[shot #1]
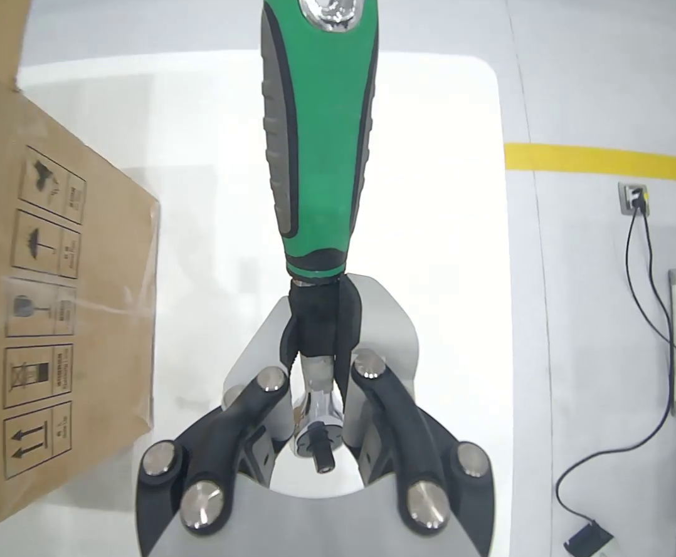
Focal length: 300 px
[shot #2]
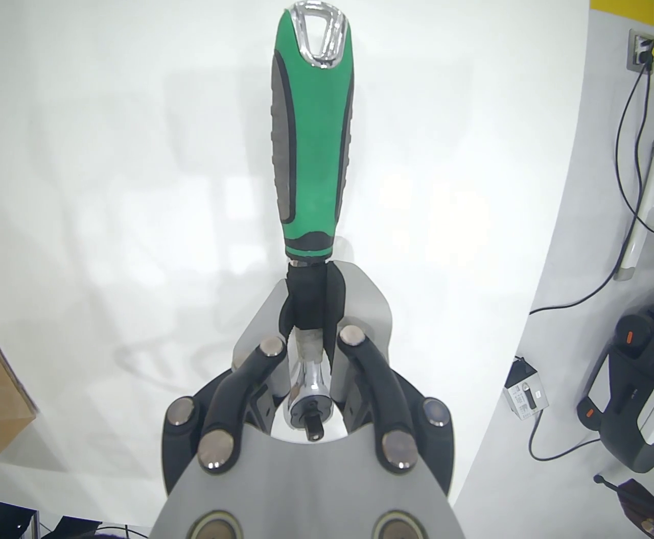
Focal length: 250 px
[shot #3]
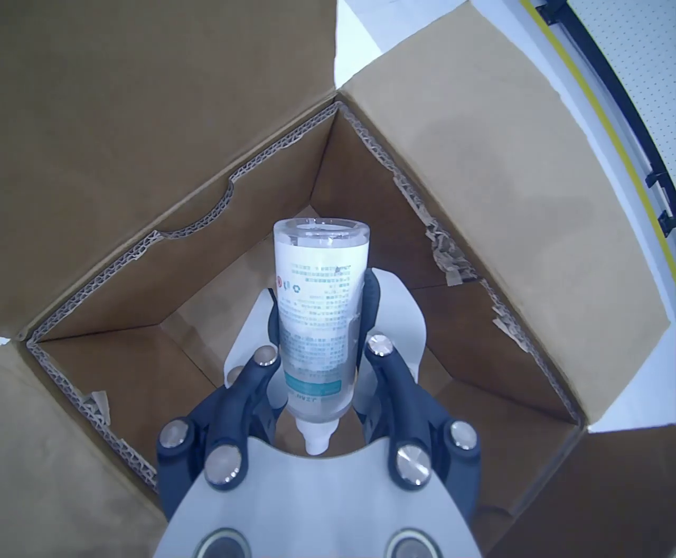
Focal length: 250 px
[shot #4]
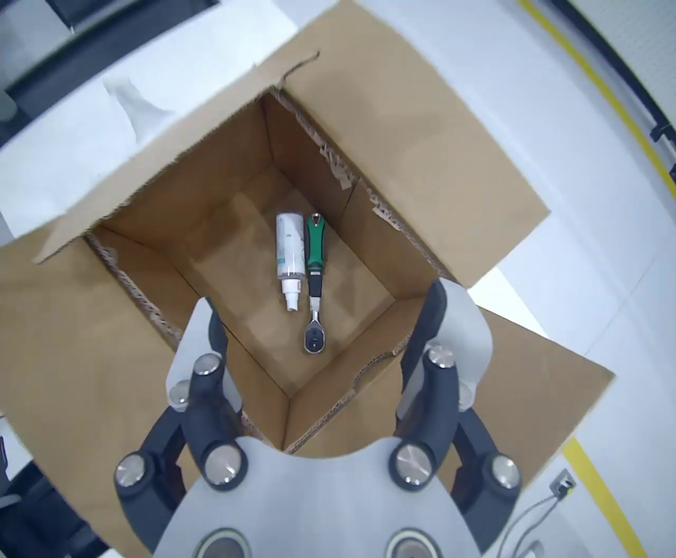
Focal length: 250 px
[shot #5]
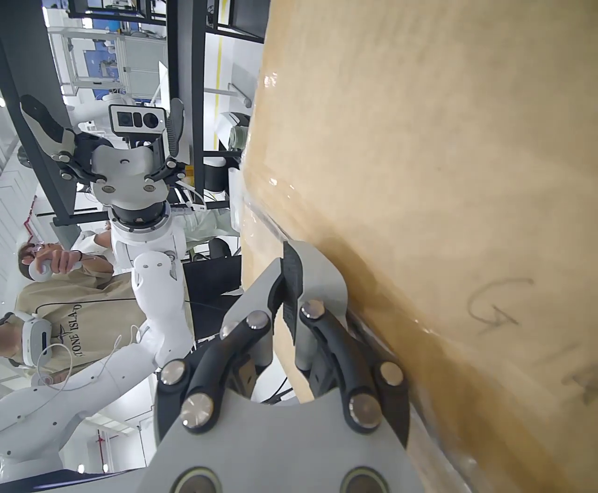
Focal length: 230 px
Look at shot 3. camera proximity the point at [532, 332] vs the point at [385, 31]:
point at [532, 332]
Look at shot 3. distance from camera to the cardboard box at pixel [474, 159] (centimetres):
16.4
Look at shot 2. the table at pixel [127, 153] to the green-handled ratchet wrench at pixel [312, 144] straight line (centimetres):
9.8
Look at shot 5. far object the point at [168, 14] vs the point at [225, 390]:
point at [168, 14]
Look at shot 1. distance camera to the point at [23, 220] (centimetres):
15.8
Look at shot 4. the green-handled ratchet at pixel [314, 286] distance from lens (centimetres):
36.2
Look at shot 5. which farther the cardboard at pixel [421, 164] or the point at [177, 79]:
point at [177, 79]
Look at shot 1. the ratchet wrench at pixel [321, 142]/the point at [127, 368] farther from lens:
point at [127, 368]
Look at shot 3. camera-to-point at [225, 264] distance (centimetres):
27.2
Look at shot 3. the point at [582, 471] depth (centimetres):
15.9
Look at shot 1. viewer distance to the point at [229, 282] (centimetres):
30.2
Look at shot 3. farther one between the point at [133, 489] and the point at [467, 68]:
point at [467, 68]
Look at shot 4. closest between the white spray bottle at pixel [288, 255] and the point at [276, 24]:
white spray bottle at pixel [288, 255]
